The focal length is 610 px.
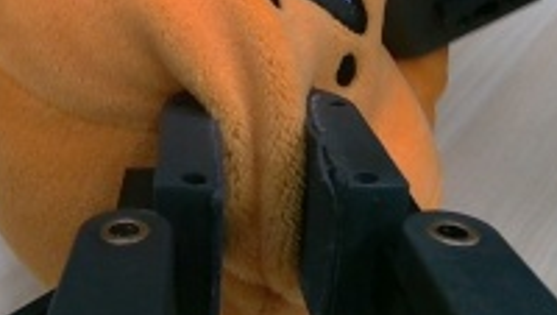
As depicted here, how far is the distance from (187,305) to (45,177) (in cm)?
3.7

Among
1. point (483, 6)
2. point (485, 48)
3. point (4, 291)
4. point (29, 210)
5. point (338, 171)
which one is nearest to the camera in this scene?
point (338, 171)

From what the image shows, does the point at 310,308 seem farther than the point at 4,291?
No

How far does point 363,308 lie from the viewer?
0.270 ft

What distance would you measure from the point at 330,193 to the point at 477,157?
18.6 centimetres

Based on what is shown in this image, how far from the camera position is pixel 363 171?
79 mm

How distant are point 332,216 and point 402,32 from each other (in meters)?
0.08

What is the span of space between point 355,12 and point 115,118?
53 millimetres

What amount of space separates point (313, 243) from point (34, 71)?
0.06 metres

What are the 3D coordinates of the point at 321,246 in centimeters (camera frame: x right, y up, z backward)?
(0.5, -1.2, -8.3)

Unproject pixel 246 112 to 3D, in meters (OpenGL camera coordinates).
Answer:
(-0.005, 0.007, -0.091)

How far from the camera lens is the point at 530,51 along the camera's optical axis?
0.30 meters

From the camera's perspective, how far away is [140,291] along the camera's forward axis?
0.06 meters

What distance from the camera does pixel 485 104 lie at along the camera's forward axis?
10.67 inches

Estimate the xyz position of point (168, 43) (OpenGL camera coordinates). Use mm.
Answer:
(-18, 19, -99)

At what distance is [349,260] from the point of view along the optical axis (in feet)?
0.26

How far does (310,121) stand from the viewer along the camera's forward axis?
0.305 feet

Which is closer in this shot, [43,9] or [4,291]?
[43,9]

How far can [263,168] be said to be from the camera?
92 mm

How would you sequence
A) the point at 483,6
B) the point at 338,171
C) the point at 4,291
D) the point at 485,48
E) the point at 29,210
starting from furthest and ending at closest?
the point at 485,48 → the point at 4,291 → the point at 483,6 → the point at 29,210 → the point at 338,171

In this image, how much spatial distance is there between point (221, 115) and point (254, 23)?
0.95 inches

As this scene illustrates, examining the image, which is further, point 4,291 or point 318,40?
point 4,291

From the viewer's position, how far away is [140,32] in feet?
0.35
